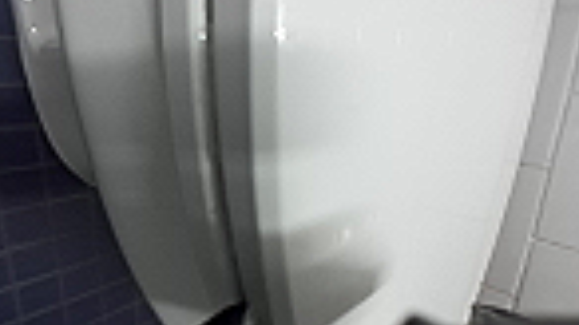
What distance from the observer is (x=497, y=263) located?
41.8 cm

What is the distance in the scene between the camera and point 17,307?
1.489 feet

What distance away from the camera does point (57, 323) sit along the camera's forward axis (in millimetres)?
492

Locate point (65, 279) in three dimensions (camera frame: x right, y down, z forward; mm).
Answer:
(-314, 165, 492)

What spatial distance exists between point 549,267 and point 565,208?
0.069 metres

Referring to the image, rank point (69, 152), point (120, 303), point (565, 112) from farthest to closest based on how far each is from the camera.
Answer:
1. point (120, 303)
2. point (69, 152)
3. point (565, 112)

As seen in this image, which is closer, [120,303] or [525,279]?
[525,279]

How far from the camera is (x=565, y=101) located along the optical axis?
36.3 centimetres

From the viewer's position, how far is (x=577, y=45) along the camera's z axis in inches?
13.94

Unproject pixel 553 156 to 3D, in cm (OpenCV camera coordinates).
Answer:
(28.0, -0.6, 37.4)

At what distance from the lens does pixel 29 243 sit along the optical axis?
17.86 inches

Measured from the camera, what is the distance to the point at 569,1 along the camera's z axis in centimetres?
35.6

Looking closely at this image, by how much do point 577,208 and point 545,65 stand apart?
15.3 centimetres

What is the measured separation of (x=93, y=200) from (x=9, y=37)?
0.219 m

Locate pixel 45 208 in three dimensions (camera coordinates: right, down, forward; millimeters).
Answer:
(-317, 60, 461)

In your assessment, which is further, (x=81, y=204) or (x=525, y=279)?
(x=81, y=204)

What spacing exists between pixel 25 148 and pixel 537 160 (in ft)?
1.951

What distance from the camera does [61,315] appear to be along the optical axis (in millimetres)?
495

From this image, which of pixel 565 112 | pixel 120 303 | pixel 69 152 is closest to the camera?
pixel 565 112

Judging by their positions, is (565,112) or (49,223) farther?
(49,223)

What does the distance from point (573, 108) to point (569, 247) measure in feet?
0.480

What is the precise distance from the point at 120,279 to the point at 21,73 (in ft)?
1.053

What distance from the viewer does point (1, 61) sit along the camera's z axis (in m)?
0.411
